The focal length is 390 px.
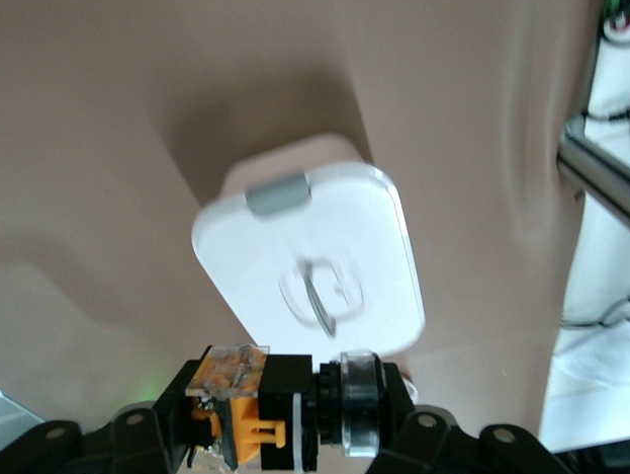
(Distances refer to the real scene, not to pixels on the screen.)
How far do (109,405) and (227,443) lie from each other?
0.939 meters

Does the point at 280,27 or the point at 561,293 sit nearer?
the point at 280,27

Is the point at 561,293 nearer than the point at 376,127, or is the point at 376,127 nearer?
the point at 376,127

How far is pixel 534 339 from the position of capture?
0.869m

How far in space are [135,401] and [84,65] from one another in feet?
2.407

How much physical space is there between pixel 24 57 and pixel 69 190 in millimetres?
173

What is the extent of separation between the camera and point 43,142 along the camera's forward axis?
0.498 m

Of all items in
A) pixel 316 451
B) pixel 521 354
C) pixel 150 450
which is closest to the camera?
pixel 150 450

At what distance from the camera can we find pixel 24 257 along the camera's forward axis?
60.7 centimetres

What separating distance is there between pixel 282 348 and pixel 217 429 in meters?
0.445

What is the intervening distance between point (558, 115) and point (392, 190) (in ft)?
1.009

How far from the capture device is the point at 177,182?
55.0 cm

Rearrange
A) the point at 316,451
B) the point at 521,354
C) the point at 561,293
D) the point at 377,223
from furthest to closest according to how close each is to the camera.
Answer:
1. the point at 521,354
2. the point at 561,293
3. the point at 377,223
4. the point at 316,451

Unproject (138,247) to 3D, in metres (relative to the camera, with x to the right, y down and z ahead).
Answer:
(-0.278, 0.017, 0.613)

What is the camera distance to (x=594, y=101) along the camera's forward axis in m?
0.538

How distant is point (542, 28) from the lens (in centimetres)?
46.8

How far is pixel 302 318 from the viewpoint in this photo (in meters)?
0.517

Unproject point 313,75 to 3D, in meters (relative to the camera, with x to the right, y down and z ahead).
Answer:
(-0.001, -0.196, 0.478)

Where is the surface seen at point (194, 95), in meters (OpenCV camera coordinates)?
(-0.147, -0.172, 0.480)

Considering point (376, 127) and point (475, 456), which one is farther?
point (376, 127)

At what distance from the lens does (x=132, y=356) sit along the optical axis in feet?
2.560

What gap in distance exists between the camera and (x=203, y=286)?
0.677 metres

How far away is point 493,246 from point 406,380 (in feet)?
1.322
